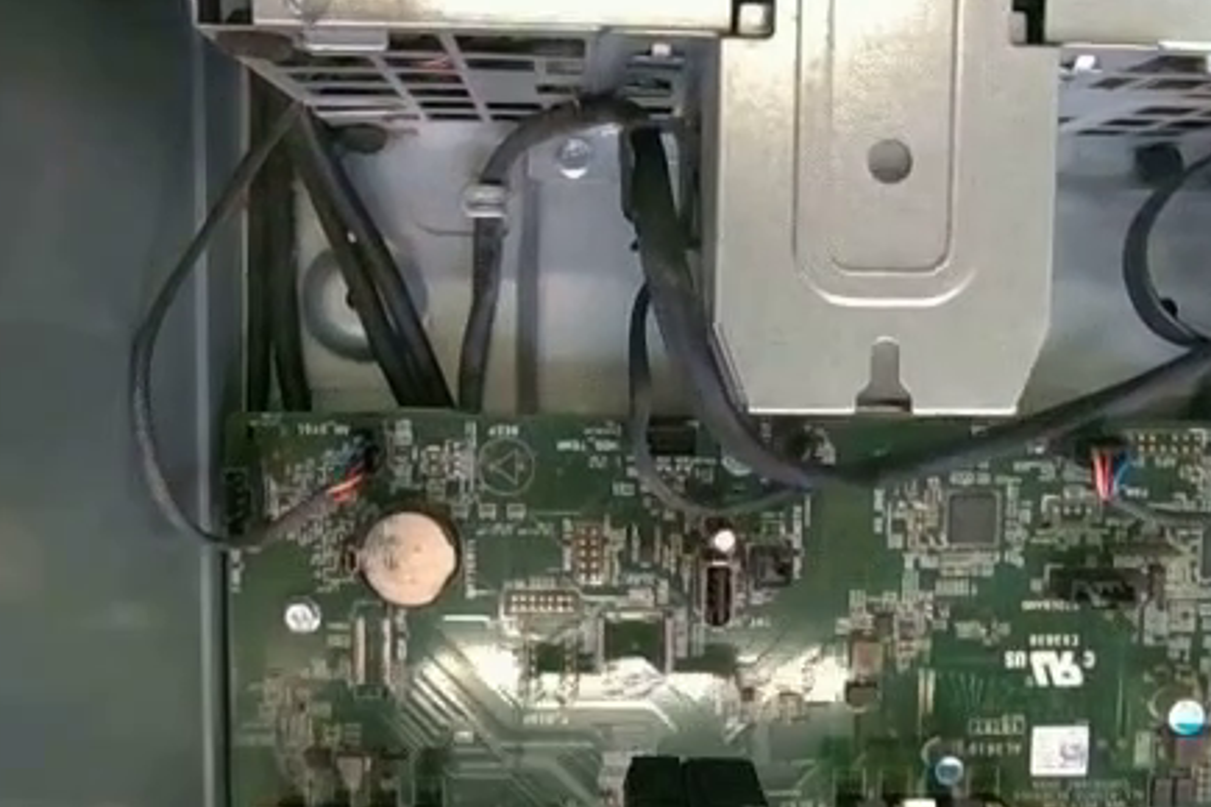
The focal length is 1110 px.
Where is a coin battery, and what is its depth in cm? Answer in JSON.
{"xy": [405, 555], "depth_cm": 23.6}
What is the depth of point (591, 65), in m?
0.18
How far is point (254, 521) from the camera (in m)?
0.24
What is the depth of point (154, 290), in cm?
20.4
